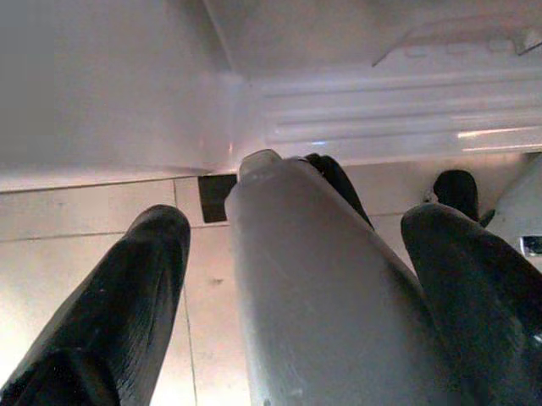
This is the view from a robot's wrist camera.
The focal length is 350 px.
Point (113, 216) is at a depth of 60.6 centimetres.
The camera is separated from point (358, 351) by 8.9 centimetres.
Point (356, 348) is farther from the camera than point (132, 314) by 2.6 centimetres.
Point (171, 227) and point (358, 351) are 5.7 centimetres apart.
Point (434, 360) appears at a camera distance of 8.1 centimetres.
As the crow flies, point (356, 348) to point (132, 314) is 5.7 centimetres.
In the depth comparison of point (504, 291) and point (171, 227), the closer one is point (504, 291).
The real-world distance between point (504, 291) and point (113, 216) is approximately 63.3 centimetres.
